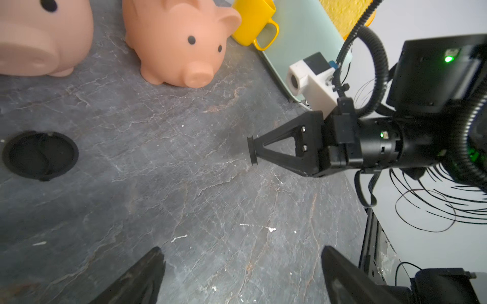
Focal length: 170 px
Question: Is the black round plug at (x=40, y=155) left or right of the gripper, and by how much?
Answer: 14.6 centimetres left, approximately.

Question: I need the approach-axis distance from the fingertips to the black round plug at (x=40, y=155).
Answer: About 4.8 centimetres.

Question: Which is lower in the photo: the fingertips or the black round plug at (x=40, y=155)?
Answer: In the photo, the fingertips appear lower than the black round plug at (x=40, y=155).

